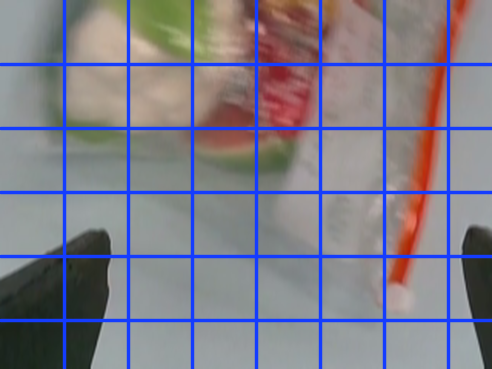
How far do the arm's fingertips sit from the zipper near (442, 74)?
269 millimeters

